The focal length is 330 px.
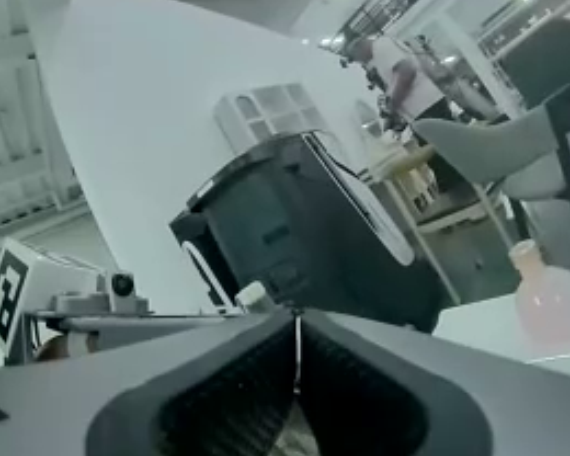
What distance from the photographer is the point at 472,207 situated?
116.1 centimetres

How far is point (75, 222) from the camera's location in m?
3.725

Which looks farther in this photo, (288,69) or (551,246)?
(288,69)

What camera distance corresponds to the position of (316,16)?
5.458 m

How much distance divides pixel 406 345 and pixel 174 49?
3.213 m

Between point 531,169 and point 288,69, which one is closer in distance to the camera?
point 531,169

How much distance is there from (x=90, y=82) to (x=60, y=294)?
1.704 metres

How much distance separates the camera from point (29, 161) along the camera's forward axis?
2759mm

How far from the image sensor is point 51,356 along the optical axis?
18.0 cm

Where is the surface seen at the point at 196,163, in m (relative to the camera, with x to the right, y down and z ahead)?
(-0.671, -0.469, 2.412)

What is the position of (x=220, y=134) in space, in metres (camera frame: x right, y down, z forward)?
(-0.544, -0.757, 2.638)

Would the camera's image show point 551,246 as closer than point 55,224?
Yes

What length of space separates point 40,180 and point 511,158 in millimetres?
4099

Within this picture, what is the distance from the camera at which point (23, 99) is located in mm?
2060

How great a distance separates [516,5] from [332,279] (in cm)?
551.2

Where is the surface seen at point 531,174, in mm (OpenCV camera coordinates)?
(697, -121, 797)

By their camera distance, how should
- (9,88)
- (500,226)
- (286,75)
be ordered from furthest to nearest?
(286,75)
(9,88)
(500,226)

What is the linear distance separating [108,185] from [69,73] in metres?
0.656

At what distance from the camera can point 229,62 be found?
300.7cm

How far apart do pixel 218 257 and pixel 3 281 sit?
1.368 meters

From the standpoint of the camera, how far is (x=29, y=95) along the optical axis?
2053mm

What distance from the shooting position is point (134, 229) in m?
1.395

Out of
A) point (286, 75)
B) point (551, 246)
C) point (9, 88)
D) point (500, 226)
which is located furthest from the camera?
point (286, 75)
